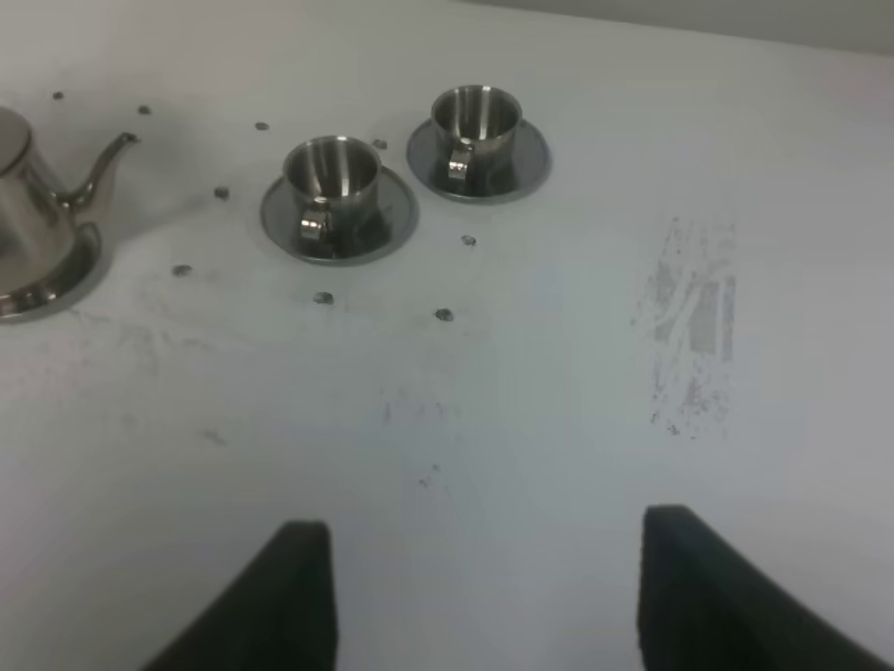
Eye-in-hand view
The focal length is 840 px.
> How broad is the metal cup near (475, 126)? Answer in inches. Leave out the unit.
2
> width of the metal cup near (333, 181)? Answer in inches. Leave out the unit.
2
